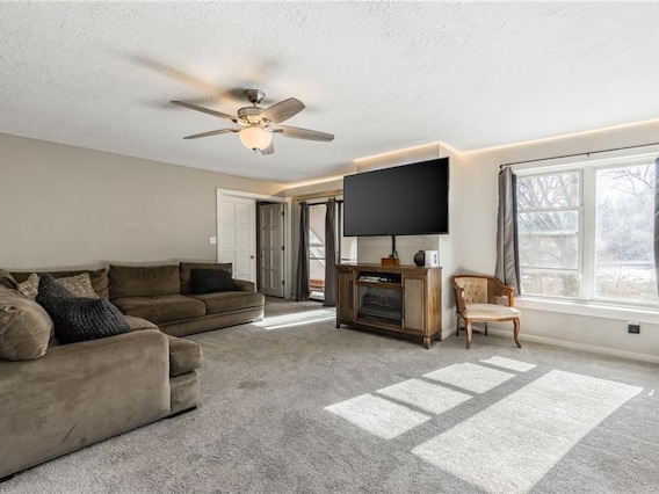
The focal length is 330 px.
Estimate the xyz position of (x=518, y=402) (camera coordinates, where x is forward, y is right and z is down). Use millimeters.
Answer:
(2429, 1400, 1159)

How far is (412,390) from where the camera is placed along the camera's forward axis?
265 cm

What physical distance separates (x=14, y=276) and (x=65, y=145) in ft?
5.51

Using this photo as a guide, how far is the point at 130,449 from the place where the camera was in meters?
1.91

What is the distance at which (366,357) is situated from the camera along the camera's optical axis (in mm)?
3420

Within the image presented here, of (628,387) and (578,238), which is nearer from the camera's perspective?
(628,387)

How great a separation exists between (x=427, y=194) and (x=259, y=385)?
2798 mm

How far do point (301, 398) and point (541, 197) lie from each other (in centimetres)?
365

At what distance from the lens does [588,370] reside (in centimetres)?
303

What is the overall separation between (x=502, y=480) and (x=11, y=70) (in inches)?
157

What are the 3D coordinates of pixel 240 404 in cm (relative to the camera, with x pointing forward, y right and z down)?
(243, -65, 115)

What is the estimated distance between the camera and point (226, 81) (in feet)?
8.26

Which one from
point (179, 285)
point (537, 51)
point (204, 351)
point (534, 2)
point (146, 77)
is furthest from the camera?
point (179, 285)

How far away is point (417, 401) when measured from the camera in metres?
2.45

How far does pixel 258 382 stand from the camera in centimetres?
281

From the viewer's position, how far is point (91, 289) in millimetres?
3862

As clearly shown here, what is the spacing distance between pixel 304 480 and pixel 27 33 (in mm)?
2939

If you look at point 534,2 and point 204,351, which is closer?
point 534,2

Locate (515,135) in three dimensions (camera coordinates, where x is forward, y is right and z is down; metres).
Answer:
(3.70, 2.11, -1.26)

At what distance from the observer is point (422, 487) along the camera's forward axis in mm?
1594

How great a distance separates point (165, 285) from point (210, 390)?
7.86 feet

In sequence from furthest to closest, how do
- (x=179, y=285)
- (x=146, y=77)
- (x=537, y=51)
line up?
1. (x=179, y=285)
2. (x=146, y=77)
3. (x=537, y=51)
